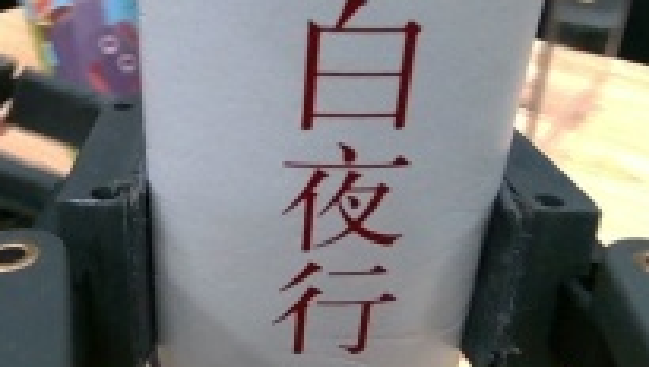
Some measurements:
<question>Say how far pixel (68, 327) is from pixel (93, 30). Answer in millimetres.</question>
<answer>Looks like 322 millimetres.</answer>
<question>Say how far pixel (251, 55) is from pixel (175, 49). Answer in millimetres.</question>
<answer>Looks like 9 millimetres.</answer>
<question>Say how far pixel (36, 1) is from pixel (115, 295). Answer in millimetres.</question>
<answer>Looks like 293 millimetres.</answer>
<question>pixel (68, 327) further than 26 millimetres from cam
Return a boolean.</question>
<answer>true</answer>
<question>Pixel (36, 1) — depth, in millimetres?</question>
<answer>Pixel (36, 1) sits about 325 millimetres away.</answer>
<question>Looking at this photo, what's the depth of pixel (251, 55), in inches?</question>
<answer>Around 2.6 inches.</answer>
